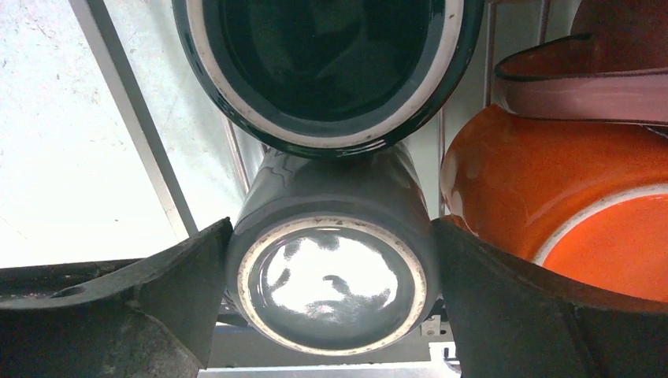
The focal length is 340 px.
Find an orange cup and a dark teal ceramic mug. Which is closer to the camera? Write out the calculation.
Orange cup: at (555, 184), depth ≈ 11.3 cm
Dark teal ceramic mug: at (330, 74), depth ≈ 9.2 cm
Compare the depths: 9.2 < 11.3
Answer: dark teal ceramic mug
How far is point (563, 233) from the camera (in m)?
0.110
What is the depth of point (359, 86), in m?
0.092
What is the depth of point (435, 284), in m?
0.120
